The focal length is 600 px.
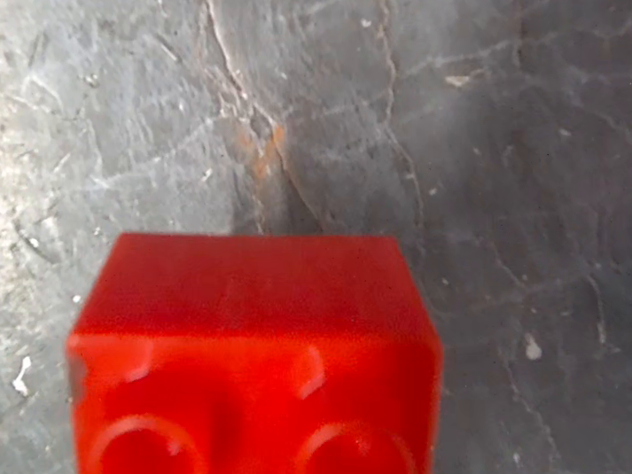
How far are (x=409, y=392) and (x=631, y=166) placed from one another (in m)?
0.079

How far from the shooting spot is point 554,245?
12.2 cm

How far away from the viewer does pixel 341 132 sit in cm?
10.9

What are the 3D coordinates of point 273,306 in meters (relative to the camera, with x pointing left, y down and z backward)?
(0.005, 0.006, -0.063)

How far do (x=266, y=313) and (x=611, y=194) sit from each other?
8.4 centimetres

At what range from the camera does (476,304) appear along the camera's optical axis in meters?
0.124

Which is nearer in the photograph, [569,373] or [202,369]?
[202,369]

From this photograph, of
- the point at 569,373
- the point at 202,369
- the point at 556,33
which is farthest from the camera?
the point at 569,373

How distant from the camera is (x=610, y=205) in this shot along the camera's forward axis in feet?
0.394

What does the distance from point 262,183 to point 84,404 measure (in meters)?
0.060

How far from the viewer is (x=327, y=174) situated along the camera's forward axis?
11.1 centimetres

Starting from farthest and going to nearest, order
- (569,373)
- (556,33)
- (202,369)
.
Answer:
(569,373) > (556,33) > (202,369)

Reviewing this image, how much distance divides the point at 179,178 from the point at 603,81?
3.07 inches

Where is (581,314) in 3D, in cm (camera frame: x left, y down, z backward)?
(-5.1, 1.3, -12.8)

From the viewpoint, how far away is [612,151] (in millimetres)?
116

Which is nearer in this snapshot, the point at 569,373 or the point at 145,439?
the point at 145,439

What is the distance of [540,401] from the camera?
134 mm

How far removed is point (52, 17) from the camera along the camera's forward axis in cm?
9.5

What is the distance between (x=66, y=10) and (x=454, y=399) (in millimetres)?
104

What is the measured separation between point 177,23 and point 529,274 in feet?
0.263

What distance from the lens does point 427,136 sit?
11.1 centimetres

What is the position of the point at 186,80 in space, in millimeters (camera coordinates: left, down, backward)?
(23, -26, -102)

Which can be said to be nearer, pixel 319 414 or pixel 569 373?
pixel 319 414
